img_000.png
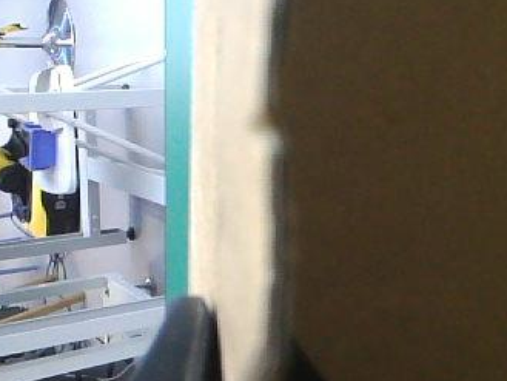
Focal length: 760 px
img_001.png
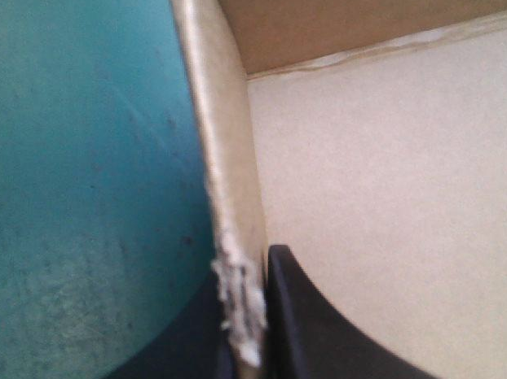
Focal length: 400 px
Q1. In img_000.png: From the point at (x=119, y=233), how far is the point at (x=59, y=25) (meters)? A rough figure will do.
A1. Roughly 1.1 m.

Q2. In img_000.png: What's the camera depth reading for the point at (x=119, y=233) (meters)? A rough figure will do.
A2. Roughly 3.1 m.

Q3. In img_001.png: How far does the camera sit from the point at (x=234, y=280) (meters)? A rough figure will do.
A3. Roughly 0.1 m.

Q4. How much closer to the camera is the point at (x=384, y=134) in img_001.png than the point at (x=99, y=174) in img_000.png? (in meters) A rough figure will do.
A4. 2.9 m.

